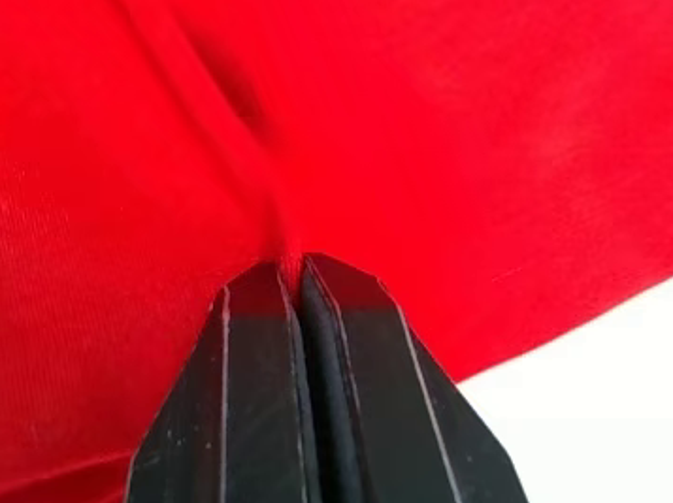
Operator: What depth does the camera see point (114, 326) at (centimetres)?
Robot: ~9.6 cm.
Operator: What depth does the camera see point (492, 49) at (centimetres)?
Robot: ~12.0 cm.
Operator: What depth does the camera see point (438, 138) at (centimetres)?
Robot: ~11.2 cm.
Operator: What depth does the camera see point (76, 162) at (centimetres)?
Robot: ~10.1 cm.
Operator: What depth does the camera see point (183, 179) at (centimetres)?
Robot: ~10.2 cm.
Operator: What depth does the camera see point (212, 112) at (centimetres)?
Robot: ~10.4 cm.
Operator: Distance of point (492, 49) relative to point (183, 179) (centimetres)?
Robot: ~5.4 cm.
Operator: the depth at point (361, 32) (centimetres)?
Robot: ~11.5 cm.
